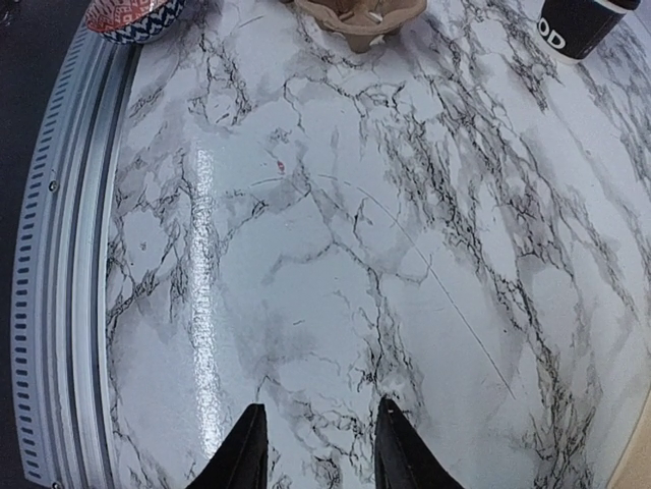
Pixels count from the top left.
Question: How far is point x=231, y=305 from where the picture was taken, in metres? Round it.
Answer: Point x=231, y=305 sits about 0.23 m away.

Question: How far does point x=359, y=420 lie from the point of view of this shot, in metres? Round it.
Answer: Maybe 0.21 m.

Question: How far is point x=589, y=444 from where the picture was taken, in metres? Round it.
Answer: Roughly 0.18 m.

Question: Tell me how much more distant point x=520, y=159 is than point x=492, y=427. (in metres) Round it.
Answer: 0.05 m more distance.

